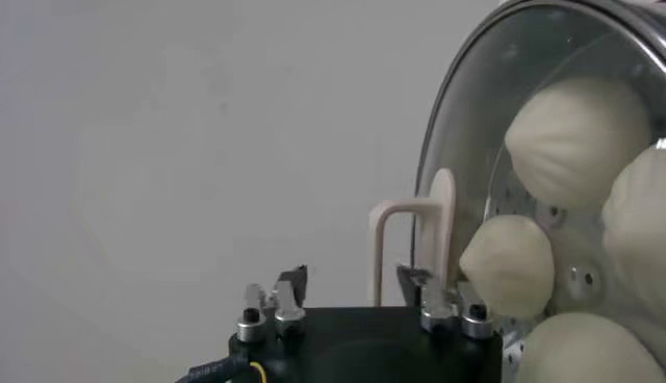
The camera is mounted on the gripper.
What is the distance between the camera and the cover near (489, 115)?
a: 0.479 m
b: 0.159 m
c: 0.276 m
c
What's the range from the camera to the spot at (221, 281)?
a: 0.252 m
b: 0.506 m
b
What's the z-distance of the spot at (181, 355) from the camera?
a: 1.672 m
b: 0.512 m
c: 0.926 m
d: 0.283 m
b
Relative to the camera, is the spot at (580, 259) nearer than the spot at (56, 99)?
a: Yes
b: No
a
